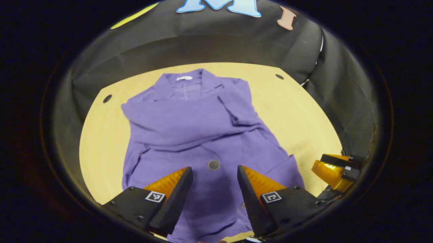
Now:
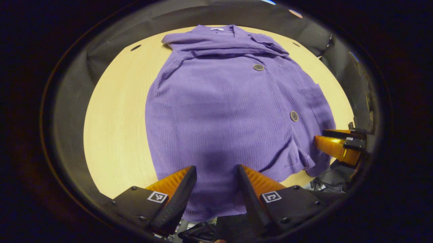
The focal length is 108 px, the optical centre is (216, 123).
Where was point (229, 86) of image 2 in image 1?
hidden
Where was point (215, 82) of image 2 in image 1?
hidden
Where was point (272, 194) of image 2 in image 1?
on the gripper
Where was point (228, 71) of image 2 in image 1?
hidden
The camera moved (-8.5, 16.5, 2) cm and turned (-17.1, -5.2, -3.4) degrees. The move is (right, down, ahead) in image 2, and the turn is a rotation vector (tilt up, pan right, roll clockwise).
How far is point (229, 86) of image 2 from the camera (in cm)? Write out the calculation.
In image 1: hidden, so can't triangulate
Depth by eye ≈ 16.9 cm
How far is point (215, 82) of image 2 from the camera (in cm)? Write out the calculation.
In image 1: hidden, so can't triangulate
Depth by eye ≈ 17.2 cm
